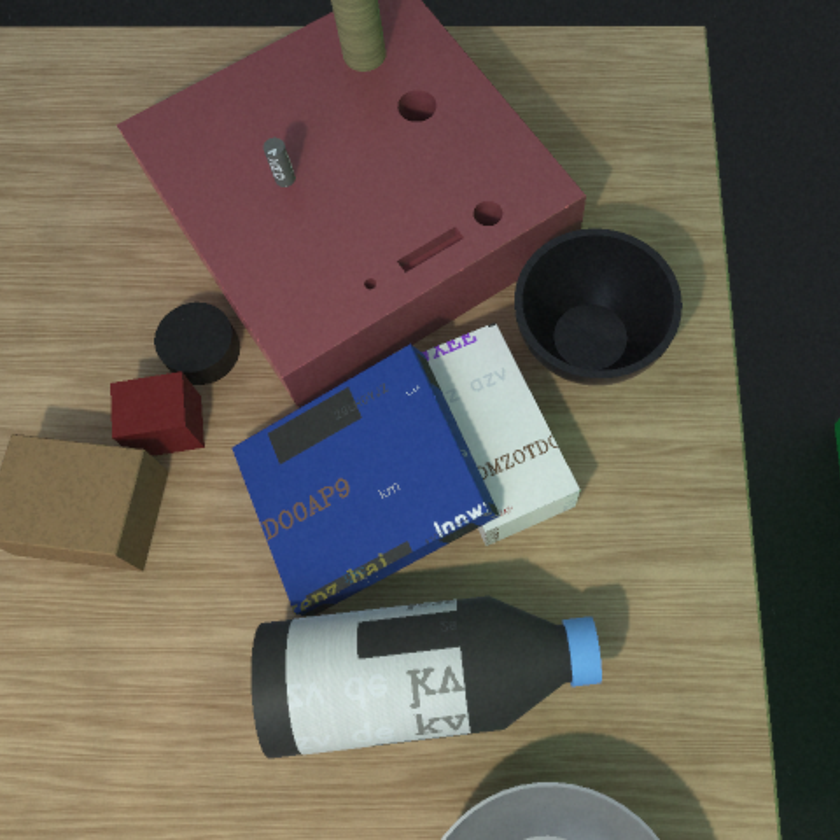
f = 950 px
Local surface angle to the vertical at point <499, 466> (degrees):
90
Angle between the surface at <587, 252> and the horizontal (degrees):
74
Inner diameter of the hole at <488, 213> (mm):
15
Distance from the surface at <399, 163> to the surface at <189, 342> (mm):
147
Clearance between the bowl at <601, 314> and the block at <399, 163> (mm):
10
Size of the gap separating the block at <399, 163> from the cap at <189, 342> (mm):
6
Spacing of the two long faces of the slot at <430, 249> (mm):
8
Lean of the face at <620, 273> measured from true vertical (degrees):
26
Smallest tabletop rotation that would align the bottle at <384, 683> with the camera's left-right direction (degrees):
5
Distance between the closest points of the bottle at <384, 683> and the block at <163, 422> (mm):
107
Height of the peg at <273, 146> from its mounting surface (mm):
27
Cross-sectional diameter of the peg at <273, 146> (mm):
11
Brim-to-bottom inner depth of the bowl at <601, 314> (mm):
42
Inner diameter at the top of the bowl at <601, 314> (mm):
77
